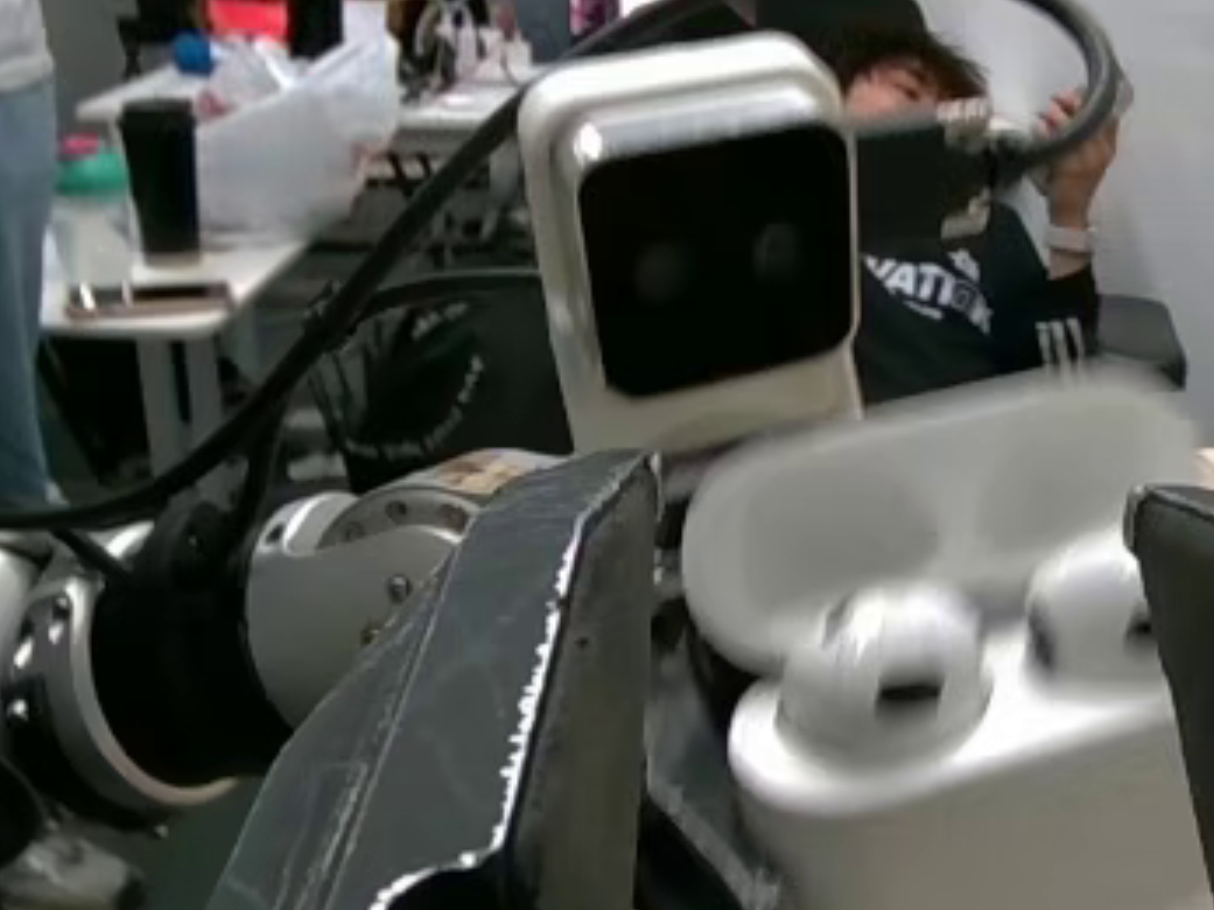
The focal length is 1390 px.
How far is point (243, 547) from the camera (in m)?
0.28
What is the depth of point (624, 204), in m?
0.18
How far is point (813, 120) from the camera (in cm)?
18.7
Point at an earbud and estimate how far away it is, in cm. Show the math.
Pixel: (883, 684)
Edges: (783, 679), (982, 664)
Apparent size = √((982 - 783)² + (679 - 664)²) = 200 px
Physical size ≈ 2.2 cm
Distance from the camera = focal length · physical size / apparent size = 1390 · 2.2 / 200 = 15.3 cm
